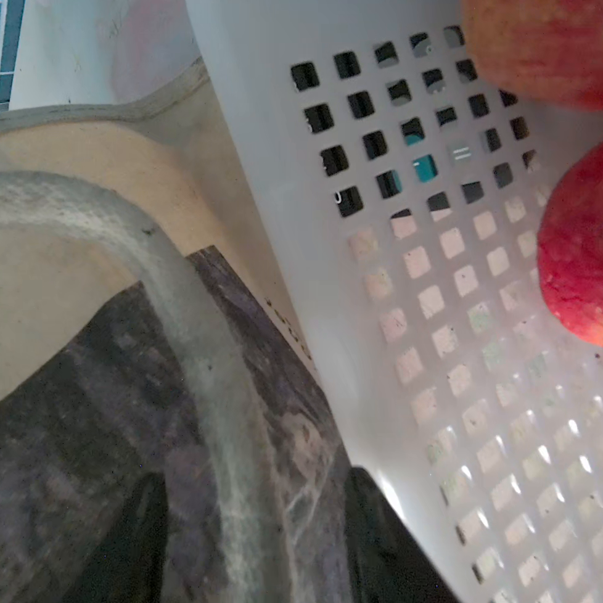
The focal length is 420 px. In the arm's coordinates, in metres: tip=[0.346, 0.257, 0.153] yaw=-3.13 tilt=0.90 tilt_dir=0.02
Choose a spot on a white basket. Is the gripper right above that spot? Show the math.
White basket: at (574, 473)
Where the gripper would land: (331, 422)
Offset right in the image: about 0.045 m
Offset up in the image: about -0.022 m
Image right, in the arm's axes = (cos(yaw), sin(yaw)) = (cos(-3.13), sin(-3.13)) = (-1.000, -0.012)
Image up, in the arm's axes = (-sin(yaw), cos(yaw)) = (0.012, -1.000)
Move = offset right * image right + offset up * image up = 0.045 * (-1.000, -0.012) + (-0.022) * (0.012, -1.000) = (-0.045, 0.021) m
Goal = tip + move = (0.346, 0.257) + (-0.045, 0.021) = (0.301, 0.278) m
Length of the move = sqrt((-0.045)^2 + 0.021^2) = 0.050 m
Lined up (within 0.02 m)? 0.050 >= 0.02, so no
